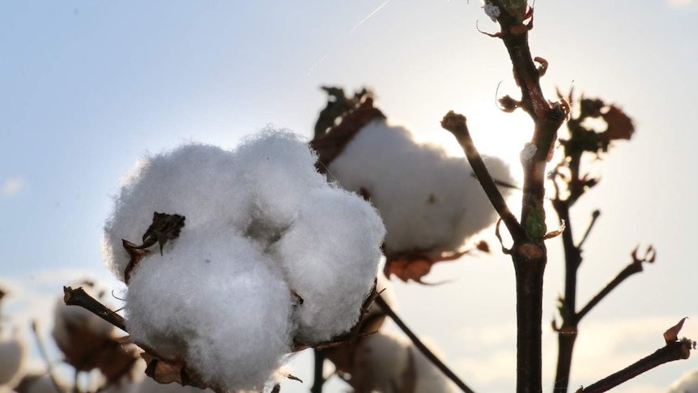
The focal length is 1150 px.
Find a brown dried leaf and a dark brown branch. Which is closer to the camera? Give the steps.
Brown dried leaf: pixel (415, 265), depth ≈ 51.0 cm
Dark brown branch: pixel (482, 171), depth ≈ 34.4 cm
Comparison: 34.4 < 51.0
Answer: dark brown branch
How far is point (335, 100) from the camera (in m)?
0.502
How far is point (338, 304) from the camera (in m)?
0.327
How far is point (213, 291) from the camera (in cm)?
31.2
